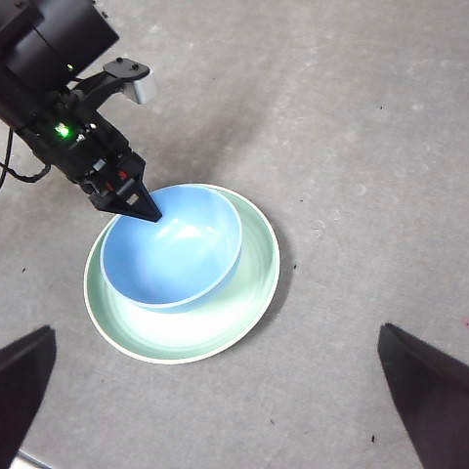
The gripper lines up with the plate seen at (194, 334) by moving to the left.
Horizontal direction the bowl seen at (168, 264) must be moved in the image to align with the gripper: right.
